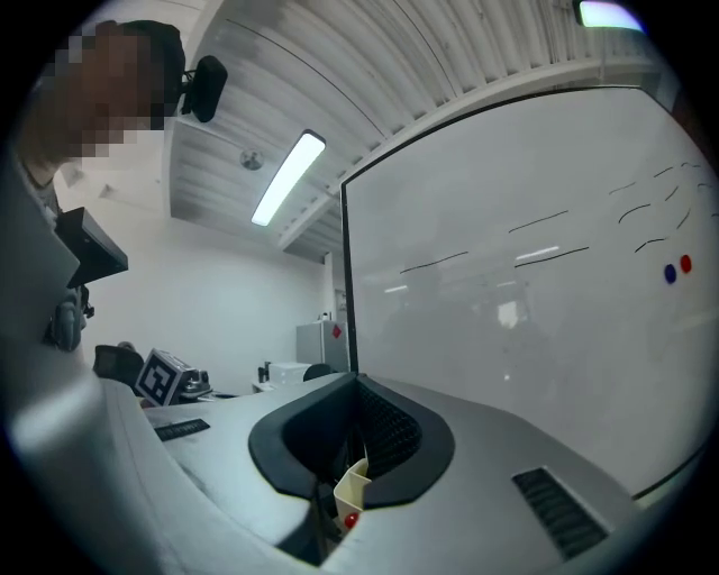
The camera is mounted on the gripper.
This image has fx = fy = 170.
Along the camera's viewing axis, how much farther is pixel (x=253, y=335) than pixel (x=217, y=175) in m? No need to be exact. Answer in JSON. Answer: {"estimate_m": 0.7}
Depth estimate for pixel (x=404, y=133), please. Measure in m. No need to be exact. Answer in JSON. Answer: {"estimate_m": 1.3}
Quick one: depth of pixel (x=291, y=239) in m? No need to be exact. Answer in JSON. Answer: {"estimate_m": 2.6}
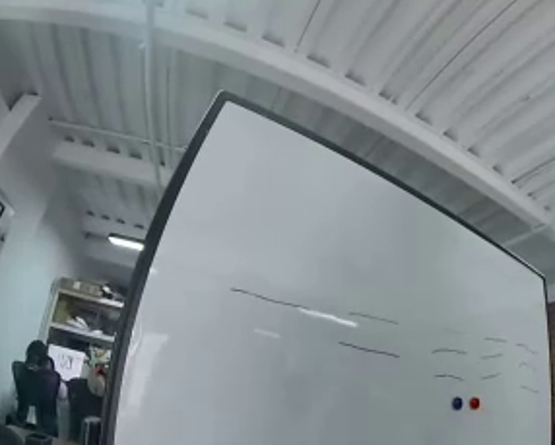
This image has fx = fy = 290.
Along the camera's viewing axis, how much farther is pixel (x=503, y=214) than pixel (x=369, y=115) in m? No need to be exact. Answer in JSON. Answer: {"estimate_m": 0.6}
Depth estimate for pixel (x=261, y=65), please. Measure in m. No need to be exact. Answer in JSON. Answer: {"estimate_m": 1.8}
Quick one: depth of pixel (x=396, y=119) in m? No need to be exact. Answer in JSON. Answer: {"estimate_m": 1.9}
